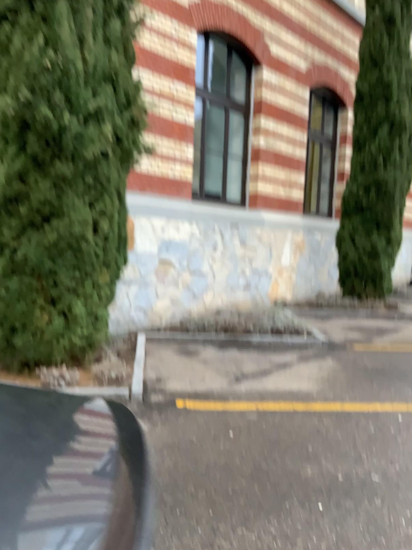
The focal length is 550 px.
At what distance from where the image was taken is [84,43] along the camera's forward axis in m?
4.29

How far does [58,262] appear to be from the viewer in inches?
174

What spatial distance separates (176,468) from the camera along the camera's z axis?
10.2 feet

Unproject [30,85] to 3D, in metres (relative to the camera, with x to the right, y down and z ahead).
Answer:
(-1.31, -1.42, 4.18)

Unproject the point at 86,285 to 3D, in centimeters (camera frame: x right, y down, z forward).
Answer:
(-99, 9, 460)

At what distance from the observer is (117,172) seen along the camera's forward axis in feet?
15.3

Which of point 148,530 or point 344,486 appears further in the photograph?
point 344,486

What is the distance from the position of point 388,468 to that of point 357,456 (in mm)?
220

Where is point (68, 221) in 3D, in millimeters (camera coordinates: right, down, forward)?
(-1076, -418, 4356)

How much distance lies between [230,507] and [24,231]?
2760 mm

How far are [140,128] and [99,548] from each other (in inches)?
179

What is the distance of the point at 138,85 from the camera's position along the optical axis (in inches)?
186

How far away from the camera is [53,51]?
4150 millimetres

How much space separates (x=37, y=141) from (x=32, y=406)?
3.54 m

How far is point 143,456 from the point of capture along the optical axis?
95 cm

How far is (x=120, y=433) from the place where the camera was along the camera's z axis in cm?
100

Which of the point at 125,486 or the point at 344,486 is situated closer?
the point at 125,486

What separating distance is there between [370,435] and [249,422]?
826 mm

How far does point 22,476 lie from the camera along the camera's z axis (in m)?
0.81

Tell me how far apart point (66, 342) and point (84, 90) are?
1995mm
